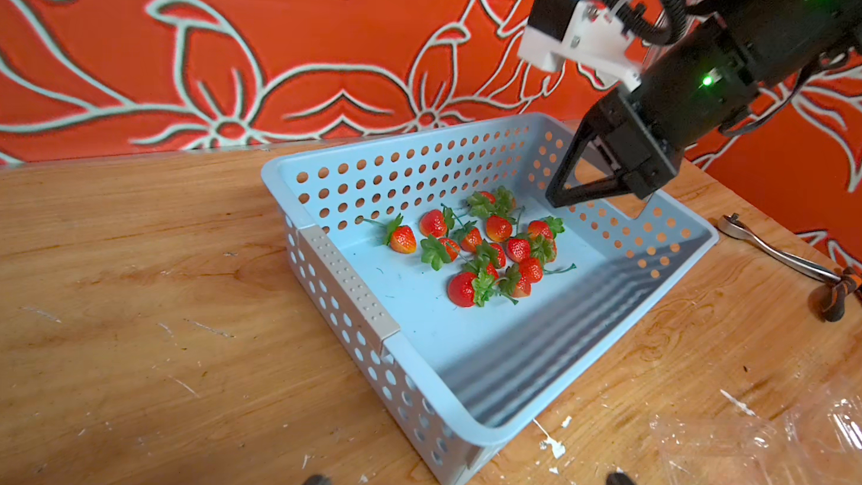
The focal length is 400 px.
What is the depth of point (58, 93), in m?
0.313
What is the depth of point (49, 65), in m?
0.301
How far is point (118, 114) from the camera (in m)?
0.343
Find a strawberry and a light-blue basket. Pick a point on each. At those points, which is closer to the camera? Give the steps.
Strawberry: pixel (468, 290), depth ≈ 31.3 cm
Light-blue basket: pixel (468, 371), depth ≈ 27.6 cm
Comparison: 27.6 < 31.3
Closer to the camera: light-blue basket
